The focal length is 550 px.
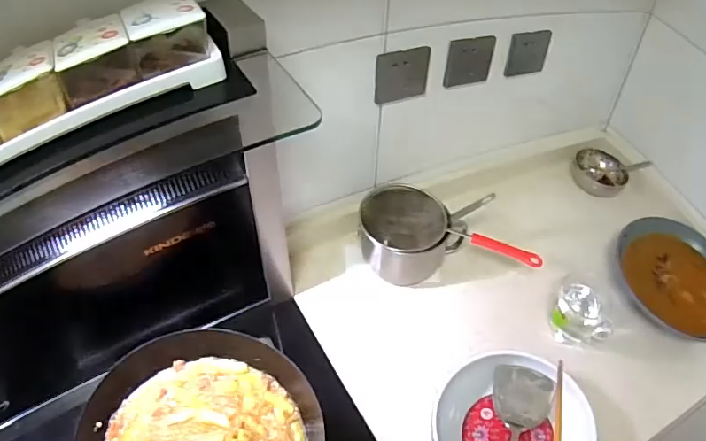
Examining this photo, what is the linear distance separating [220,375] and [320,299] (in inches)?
9.50

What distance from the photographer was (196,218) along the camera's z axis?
81.8 centimetres

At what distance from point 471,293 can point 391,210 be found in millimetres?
204

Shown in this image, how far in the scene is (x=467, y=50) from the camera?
33.02 inches

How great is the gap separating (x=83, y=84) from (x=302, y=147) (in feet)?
1.449

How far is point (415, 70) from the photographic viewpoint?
81.6cm

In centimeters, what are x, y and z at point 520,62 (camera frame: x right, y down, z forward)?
(27.7, -28.6, 88.8)

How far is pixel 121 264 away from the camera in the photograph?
786 mm

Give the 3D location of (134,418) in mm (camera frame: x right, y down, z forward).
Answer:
(-296, 247, 651)

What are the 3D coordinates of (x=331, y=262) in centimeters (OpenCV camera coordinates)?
(-3.7, 7.2, 92.9)

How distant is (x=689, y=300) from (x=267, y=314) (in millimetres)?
743

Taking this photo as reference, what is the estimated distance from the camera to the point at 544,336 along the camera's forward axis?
0.848 meters

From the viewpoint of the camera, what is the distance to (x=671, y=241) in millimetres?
929

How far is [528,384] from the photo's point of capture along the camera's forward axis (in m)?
0.753

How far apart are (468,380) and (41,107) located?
2.102ft

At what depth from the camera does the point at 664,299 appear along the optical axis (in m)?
0.847

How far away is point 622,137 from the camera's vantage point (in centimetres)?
114.6

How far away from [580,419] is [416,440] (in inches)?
9.51
